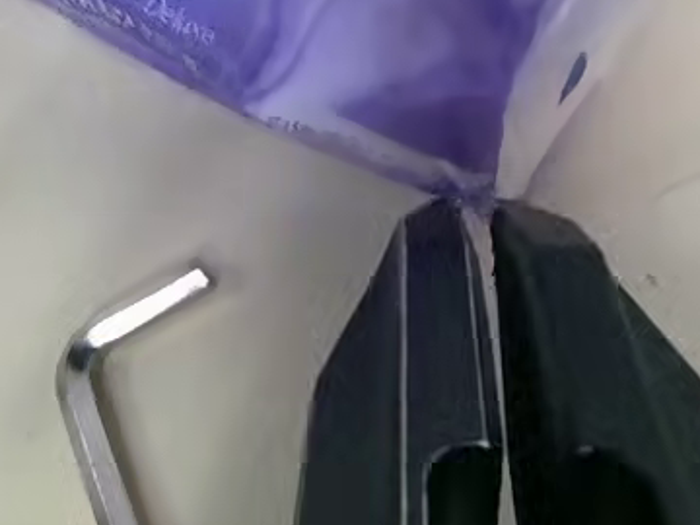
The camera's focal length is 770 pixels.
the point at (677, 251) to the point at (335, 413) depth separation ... 3.9 centimeters
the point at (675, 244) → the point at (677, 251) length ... 0.1 centimeters
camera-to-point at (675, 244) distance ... 10.6 centimeters
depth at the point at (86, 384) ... 11.3 centimeters
